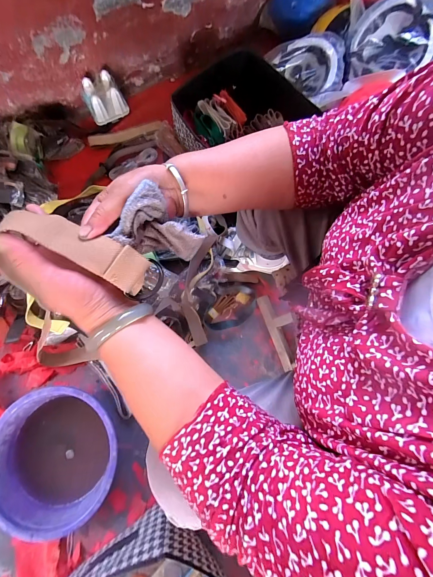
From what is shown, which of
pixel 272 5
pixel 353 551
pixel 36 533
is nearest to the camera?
pixel 353 551

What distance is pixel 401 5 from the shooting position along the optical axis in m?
0.783

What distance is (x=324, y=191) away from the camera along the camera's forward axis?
0.346 m

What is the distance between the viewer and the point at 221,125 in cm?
86.3

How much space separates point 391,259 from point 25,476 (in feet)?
2.825

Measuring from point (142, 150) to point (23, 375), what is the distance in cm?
77.9

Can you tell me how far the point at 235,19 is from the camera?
0.916 meters

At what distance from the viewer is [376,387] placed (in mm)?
226

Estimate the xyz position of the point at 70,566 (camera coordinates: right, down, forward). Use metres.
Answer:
(-0.349, 0.650, 0.691)

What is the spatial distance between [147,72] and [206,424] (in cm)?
115.7

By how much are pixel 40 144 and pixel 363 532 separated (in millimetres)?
1105

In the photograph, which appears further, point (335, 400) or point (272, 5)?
point (272, 5)

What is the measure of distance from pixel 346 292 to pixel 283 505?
17.0cm

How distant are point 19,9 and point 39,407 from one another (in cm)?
100.5

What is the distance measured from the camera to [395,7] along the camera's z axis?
78.4 cm

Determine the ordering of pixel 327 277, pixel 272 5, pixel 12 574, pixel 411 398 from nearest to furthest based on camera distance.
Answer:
pixel 411 398 < pixel 327 277 < pixel 12 574 < pixel 272 5

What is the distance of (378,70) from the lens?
881mm

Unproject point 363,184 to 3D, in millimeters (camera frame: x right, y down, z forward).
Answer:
(159, -116, 307)

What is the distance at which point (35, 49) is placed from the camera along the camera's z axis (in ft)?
2.319

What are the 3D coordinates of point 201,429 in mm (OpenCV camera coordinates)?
(-14, 118, 247)

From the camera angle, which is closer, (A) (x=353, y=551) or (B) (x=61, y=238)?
(A) (x=353, y=551)

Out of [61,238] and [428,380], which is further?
[61,238]

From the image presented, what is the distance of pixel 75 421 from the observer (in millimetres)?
714
